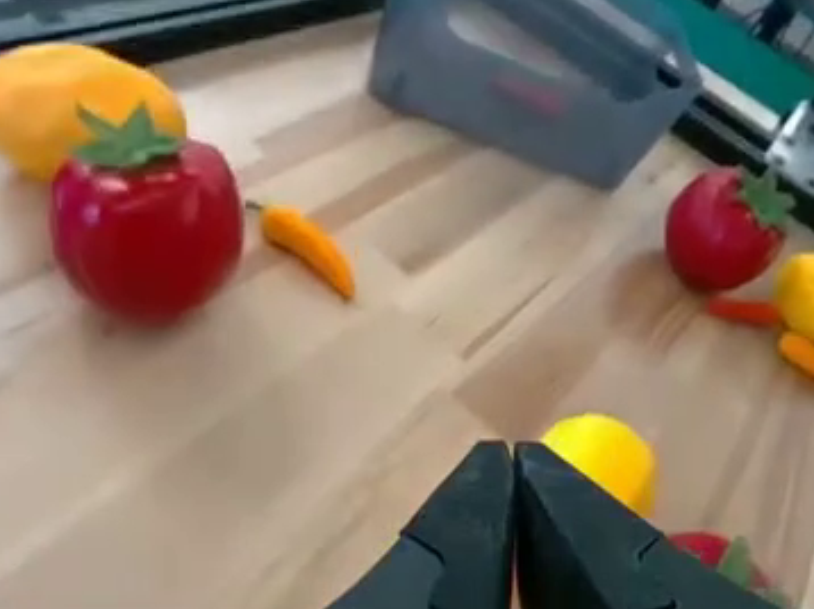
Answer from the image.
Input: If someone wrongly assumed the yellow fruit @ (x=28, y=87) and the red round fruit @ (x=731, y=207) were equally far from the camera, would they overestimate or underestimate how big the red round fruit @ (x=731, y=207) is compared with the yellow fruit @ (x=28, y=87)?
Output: underestimate
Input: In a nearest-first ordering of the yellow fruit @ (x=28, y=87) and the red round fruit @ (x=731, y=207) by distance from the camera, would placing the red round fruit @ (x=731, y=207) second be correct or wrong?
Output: correct
